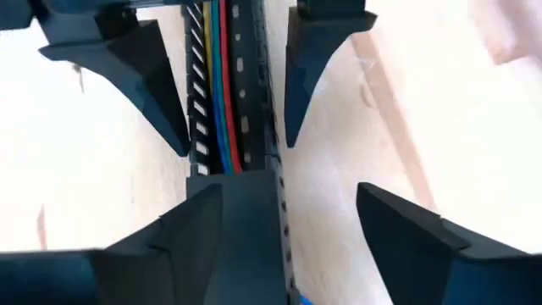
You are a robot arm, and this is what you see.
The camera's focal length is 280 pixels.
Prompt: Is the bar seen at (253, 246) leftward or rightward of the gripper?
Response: left

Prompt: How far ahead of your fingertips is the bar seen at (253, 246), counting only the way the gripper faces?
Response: 0.6 in

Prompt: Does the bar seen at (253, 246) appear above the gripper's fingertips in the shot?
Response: no

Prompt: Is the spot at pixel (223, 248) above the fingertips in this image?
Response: no

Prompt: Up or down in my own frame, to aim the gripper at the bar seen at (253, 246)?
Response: down

